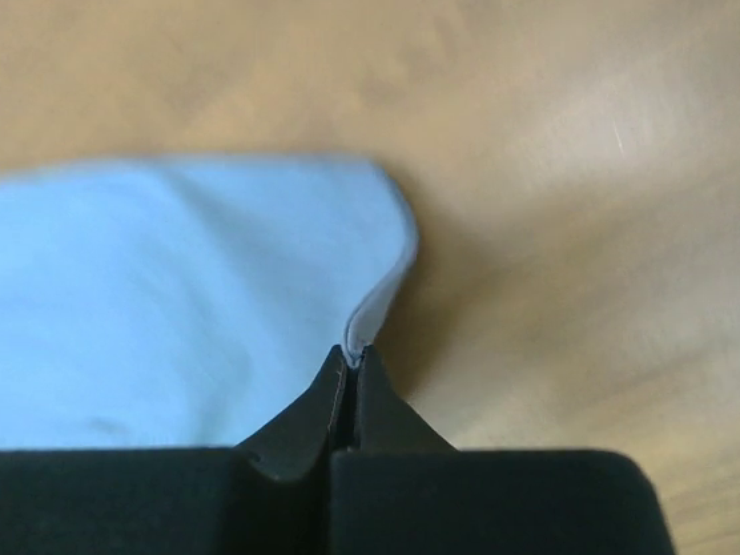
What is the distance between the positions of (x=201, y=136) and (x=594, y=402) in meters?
0.20

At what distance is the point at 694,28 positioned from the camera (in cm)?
17.0

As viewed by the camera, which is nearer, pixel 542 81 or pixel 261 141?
pixel 542 81

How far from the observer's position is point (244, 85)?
232 mm

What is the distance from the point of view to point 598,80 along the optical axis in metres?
0.18

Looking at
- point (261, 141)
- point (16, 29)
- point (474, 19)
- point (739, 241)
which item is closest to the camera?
point (739, 241)

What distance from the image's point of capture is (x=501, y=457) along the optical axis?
3.4 centimetres

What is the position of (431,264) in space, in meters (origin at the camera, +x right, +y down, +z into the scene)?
(0.025, -0.005, 0.213)

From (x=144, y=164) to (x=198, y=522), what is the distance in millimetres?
228

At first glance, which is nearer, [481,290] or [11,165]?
[481,290]

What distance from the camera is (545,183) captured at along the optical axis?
193mm

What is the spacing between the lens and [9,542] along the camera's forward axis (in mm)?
31

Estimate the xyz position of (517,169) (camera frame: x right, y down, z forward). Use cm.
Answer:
(5.5, -4.0, 19.6)

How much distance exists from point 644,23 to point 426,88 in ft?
0.25

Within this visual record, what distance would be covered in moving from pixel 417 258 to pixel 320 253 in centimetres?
5.0

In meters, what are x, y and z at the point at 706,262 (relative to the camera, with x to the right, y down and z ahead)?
(0.117, -0.005, 0.178)

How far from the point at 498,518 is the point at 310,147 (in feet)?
0.69

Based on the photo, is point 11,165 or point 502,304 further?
point 11,165

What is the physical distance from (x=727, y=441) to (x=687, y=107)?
0.389 feet

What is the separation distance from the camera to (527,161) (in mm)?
194

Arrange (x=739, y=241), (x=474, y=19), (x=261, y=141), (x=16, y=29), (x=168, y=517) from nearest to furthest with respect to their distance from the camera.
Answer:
(x=168, y=517) → (x=739, y=241) → (x=474, y=19) → (x=261, y=141) → (x=16, y=29)

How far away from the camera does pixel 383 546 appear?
0.099 ft

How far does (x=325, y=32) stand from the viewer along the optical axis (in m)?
0.21
